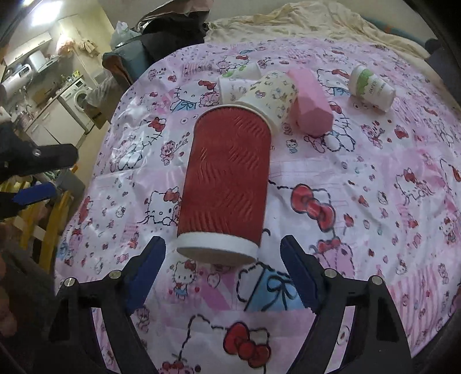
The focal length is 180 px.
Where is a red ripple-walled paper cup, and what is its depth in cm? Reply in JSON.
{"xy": [223, 204], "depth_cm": 11.7}
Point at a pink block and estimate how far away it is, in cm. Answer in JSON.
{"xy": [313, 113], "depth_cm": 18.7}
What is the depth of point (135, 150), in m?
0.279
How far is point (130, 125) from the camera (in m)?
0.339
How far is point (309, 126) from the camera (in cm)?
20.5
